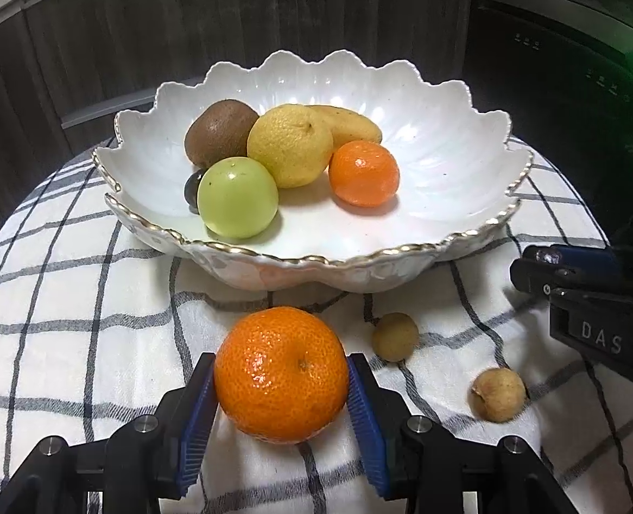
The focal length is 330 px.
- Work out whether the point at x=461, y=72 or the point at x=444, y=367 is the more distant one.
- the point at x=461, y=72
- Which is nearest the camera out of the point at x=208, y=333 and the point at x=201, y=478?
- the point at x=201, y=478
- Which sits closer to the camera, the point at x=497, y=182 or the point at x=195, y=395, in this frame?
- the point at x=195, y=395
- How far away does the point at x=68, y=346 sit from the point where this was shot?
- around 149 millimetres
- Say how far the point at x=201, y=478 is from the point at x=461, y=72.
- around 914 millimetres
